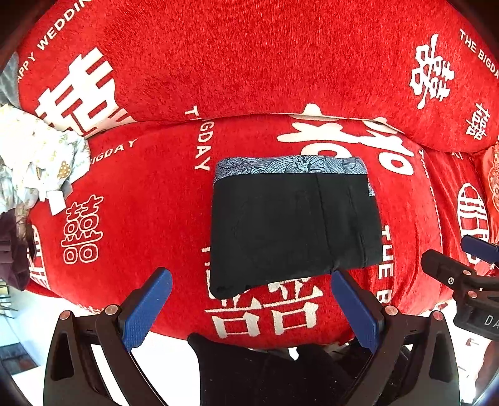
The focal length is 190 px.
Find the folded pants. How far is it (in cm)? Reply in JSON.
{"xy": [293, 225], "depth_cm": 28.4}
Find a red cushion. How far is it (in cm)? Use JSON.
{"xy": [140, 194], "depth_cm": 39.5}
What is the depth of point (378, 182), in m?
0.36
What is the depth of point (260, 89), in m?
0.33
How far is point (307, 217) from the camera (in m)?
0.29
